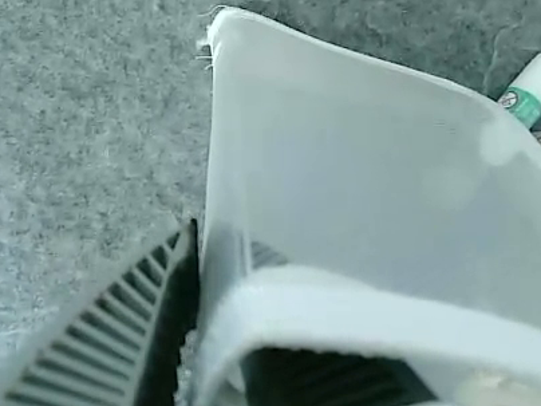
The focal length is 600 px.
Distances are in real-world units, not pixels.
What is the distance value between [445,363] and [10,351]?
241 millimetres

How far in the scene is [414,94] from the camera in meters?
0.270

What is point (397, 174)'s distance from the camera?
248mm

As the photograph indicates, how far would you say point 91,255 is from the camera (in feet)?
0.927

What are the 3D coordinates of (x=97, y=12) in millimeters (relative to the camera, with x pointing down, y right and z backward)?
(-89, -81, -278)

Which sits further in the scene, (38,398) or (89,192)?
(89,192)

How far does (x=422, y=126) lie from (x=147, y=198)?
0.129 m

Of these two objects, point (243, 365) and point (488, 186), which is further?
point (488, 186)

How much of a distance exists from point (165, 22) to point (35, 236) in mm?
117

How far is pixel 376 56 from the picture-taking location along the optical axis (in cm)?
28.7

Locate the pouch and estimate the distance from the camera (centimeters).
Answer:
(370, 173), 24.3 centimeters

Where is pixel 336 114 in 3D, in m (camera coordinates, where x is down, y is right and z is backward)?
(-0.037, 0.028, -0.253)

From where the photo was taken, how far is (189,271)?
0.411 ft

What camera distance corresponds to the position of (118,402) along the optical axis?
8.6cm

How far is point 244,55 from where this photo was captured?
0.258 metres

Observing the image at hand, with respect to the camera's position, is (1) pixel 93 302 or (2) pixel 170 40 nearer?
(1) pixel 93 302

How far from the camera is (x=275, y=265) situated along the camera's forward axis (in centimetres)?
11.5

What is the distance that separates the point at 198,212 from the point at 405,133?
0.100 meters
